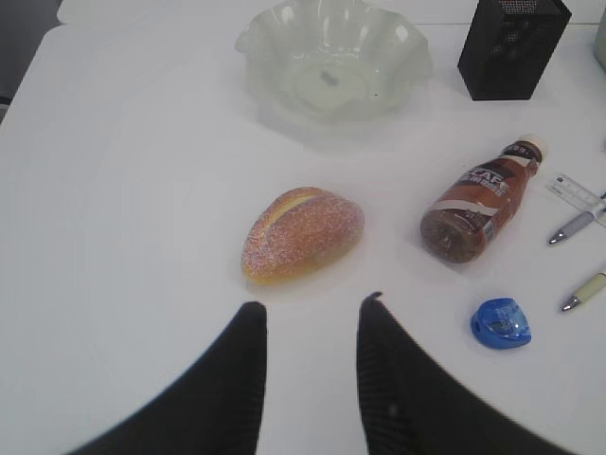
> Versus the blue sharpener, is the whole bread further right or further left in the image?
A) left
B) right
A) left
> For the coffee to end up at the whole bread, does it shift right or left?
A) right
B) left
B) left
> To drag the coffee across to the blue sharpener, does it go up or down in the image?
A) up
B) down
B) down
